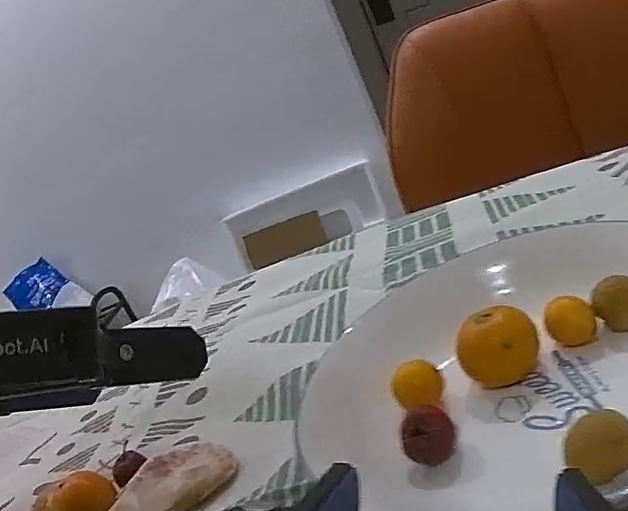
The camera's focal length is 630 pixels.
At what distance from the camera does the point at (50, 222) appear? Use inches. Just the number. 79.8
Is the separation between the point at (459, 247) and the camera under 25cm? no
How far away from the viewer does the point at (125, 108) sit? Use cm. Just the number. 184.3
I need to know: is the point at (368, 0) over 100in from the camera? no
